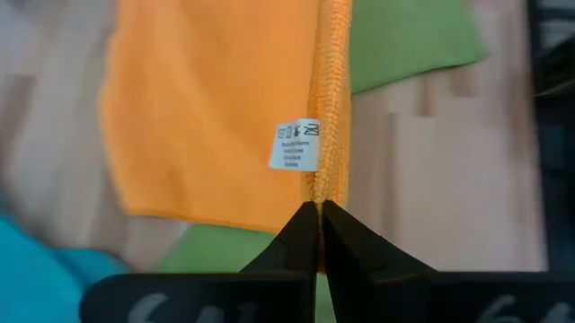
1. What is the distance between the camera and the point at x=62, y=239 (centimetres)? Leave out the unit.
25.7
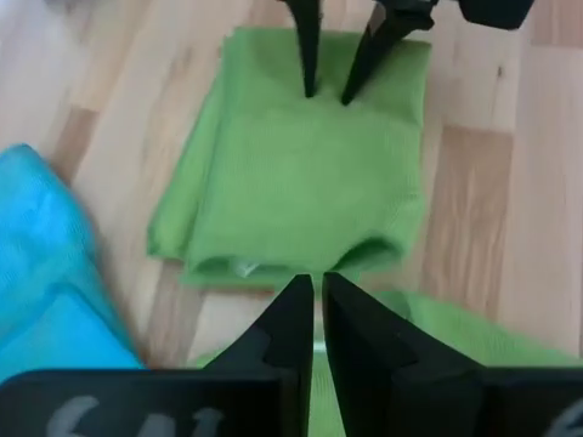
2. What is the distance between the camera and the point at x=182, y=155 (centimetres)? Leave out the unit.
28.0
